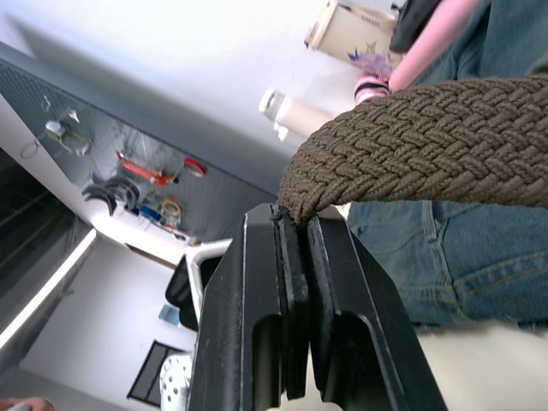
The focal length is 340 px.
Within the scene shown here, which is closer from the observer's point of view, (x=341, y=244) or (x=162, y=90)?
(x=341, y=244)

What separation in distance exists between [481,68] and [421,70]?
191mm

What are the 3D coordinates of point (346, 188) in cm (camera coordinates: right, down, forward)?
(1.5, -0.2, 7.3)

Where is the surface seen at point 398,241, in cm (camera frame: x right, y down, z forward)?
(12.7, 4.2, 34.5)

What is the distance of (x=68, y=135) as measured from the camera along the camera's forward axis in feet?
4.229

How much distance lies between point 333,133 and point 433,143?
0.022 meters

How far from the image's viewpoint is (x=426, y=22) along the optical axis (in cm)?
47.3

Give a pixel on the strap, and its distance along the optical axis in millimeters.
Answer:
[428,145], 71 millimeters

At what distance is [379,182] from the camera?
72mm

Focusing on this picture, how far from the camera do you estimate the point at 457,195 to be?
0.231 feet

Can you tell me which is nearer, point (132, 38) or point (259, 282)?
point (259, 282)

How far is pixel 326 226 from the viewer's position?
0.072 metres

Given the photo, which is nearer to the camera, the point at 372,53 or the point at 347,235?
the point at 347,235

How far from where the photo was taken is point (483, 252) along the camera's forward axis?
8.69 inches

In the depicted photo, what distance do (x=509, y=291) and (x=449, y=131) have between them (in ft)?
0.567

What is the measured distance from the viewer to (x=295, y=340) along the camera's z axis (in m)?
0.063

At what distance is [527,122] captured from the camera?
0.229 ft

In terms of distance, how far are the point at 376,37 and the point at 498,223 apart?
20.16 inches
